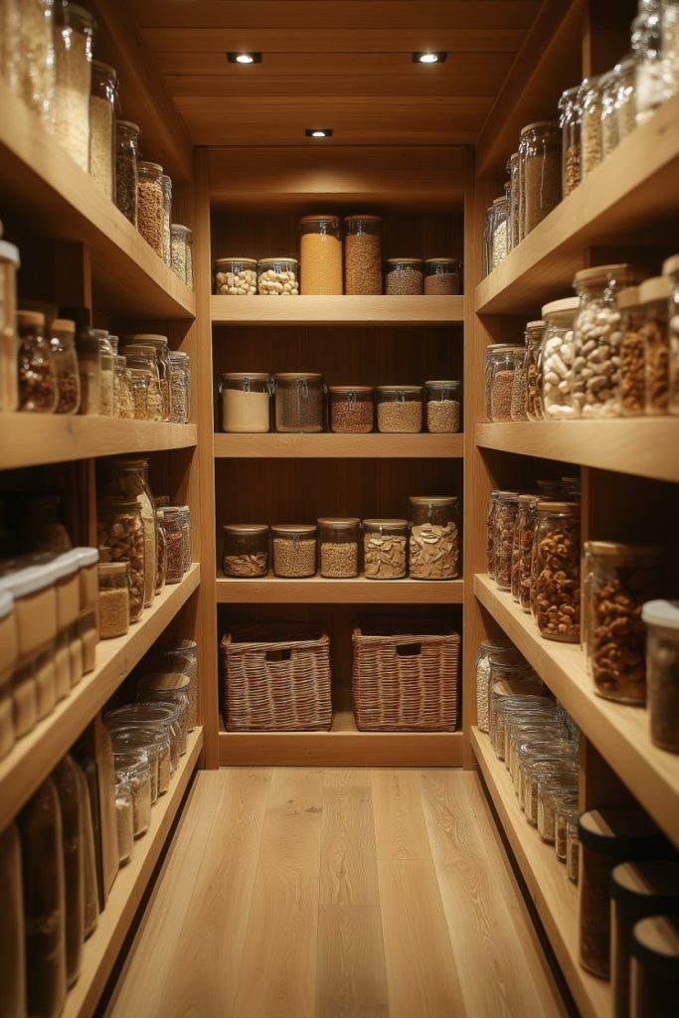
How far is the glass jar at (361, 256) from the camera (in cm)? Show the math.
Edge pixels: (362, 215), (363, 296)
True size ~ 26.7 cm
Apparent size = sqrt((363 - 362)**2 + (296 - 215)**2) = 81 px
Focal length ~ 890 px
Distance = focal length * true size / apparent size = 890 * 26.7 / 81 = 293.4 cm
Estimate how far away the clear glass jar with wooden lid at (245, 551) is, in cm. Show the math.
Edge pixels: (245, 524), (245, 578)
True size ~ 18.6 cm
Apparent size = 578 - 524 = 54 px
Distance = focal length * true size / apparent size = 890 * 18.6 / 54 = 306.6 cm
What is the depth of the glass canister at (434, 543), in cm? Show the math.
Edge pixels: (435, 496), (433, 580)
True size ~ 28.0 cm
Apparent size = sqrt((435 - 433)**2 + (580 - 496)**2) = 84 px
Distance = focal length * true size / apparent size = 890 * 28.0 / 84 = 296.7 cm
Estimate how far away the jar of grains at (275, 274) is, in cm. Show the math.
Edge pixels: (257, 276), (299, 276)
True size ~ 13.9 cm
Apparent size = 299 - 257 = 42 px
Distance = focal length * true size / apparent size = 890 * 13.9 / 42 = 294.5 cm
